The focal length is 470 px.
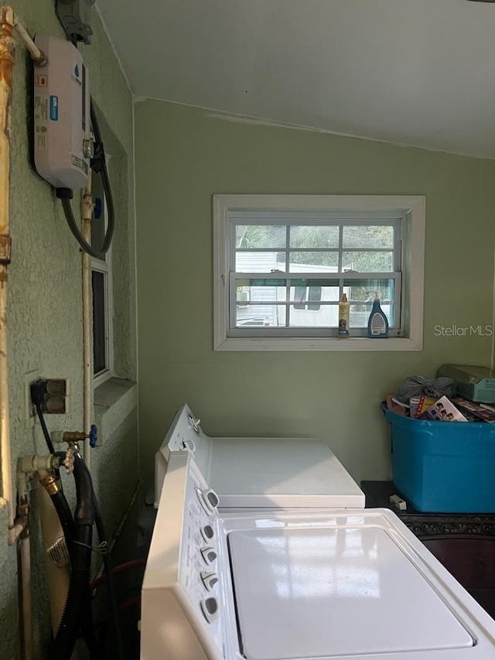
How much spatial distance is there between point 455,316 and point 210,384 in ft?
3.97

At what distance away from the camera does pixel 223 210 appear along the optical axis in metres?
2.17

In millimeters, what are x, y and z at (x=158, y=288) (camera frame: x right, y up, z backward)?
(-415, 192, -2184)

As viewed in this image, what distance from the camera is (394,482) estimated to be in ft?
7.05

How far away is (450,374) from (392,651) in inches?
58.1

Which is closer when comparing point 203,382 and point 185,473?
point 185,473

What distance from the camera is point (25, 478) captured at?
3.12 feet

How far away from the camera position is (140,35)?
1.62m

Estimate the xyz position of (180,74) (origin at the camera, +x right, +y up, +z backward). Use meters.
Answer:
(-0.27, 1.02, -1.86)

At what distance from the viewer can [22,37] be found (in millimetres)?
896

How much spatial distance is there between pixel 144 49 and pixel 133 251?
804 millimetres

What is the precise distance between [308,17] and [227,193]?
89 centimetres

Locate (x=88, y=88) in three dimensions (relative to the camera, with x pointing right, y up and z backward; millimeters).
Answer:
(-387, 588, -1135)

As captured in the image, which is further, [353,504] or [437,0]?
[353,504]

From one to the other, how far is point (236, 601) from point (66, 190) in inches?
40.6

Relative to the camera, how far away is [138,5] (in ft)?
4.76

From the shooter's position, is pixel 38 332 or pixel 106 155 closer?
pixel 38 332

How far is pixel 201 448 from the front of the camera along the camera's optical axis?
6.06 ft

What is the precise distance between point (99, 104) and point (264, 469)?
4.51 feet

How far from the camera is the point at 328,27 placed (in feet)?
4.62

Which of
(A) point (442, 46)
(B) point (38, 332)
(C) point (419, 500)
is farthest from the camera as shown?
(C) point (419, 500)

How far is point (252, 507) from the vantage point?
1.47 meters

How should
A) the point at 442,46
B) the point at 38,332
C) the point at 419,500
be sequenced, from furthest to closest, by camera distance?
the point at 419,500
the point at 442,46
the point at 38,332
